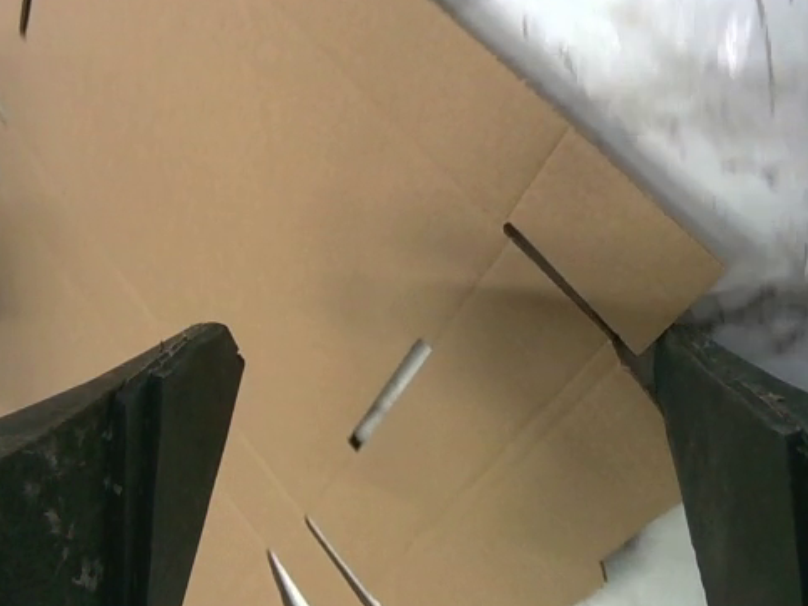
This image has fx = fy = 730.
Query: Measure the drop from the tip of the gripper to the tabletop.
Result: 2.9 centimeters.
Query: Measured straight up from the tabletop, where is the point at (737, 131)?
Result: 0.0 centimeters.
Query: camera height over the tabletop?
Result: 14.2 centimeters.
